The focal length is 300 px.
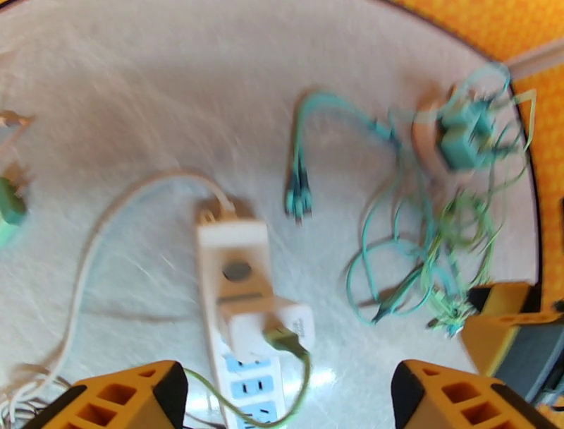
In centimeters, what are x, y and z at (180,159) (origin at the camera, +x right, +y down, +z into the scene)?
(-8.4, -5.3, 22.3)

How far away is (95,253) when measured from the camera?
195 millimetres

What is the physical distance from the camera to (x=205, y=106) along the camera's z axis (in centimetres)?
23.2

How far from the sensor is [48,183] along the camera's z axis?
0.181 metres

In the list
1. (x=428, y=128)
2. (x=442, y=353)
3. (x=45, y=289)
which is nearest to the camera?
(x=45, y=289)

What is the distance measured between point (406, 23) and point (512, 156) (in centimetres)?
31.0

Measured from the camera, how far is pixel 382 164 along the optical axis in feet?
0.956

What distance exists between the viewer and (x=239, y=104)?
24.3 cm

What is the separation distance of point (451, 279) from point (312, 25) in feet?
1.124

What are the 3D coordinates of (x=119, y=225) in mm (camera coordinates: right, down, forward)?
(-128, -1, 204)

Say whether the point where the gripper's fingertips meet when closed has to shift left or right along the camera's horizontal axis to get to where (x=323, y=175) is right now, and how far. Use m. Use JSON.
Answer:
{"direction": "right", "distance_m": 0.032}

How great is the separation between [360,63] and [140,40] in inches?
9.39

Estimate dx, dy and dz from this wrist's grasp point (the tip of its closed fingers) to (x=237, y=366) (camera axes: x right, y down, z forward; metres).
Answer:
(-0.037, 0.055, 0.110)

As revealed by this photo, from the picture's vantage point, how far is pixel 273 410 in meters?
0.207

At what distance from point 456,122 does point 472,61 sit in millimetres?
299

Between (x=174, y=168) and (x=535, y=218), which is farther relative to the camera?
(x=535, y=218)

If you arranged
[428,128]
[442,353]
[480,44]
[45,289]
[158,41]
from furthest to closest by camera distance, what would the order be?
[480,44] > [442,353] > [428,128] > [158,41] > [45,289]

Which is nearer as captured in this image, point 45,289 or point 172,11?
point 45,289

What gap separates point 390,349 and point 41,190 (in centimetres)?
37.0

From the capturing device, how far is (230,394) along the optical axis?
0.197m

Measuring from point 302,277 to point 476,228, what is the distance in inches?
10.72

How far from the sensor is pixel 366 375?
0.891 feet

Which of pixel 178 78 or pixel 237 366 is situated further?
pixel 178 78

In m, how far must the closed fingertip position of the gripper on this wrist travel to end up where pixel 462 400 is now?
0.058

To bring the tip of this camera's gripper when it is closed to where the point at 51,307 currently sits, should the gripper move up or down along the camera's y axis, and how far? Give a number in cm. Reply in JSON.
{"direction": "down", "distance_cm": 1.9}

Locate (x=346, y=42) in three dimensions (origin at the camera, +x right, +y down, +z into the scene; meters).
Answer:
(0.072, -0.213, 0.290)

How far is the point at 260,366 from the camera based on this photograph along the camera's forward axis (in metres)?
0.207
